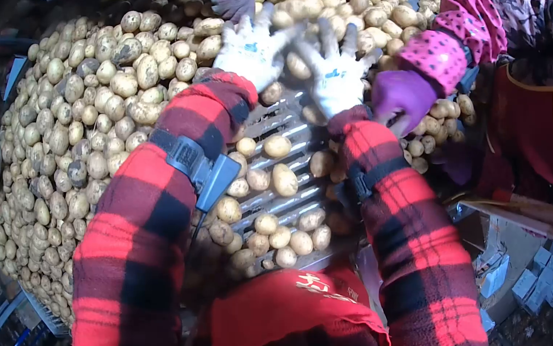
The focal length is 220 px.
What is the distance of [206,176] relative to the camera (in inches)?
9.72

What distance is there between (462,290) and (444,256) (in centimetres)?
4.4

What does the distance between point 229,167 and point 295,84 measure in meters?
0.233

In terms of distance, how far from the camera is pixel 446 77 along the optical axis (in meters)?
0.227

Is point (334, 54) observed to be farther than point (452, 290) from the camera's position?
Yes

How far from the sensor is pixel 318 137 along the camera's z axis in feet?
1.390

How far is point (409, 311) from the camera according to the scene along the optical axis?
0.156 meters

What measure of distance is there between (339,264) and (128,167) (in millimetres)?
452

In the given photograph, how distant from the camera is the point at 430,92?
25.3 centimetres

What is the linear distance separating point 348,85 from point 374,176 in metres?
0.159

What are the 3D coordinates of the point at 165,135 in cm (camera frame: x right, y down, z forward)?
(-12.1, -4.2, 21.8)

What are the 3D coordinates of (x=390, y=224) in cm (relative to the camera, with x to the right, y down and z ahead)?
(13.1, 5.9, 23.0)

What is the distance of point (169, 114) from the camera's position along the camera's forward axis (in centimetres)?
22.6

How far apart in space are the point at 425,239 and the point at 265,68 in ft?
0.985

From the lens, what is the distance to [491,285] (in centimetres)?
128.9

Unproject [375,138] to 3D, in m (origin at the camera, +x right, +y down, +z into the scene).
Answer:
(0.128, -0.047, 0.270)

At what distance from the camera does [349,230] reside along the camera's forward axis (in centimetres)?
44.2

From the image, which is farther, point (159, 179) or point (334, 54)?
point (334, 54)

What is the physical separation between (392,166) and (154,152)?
282mm

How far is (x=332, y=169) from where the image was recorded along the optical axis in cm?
41.5
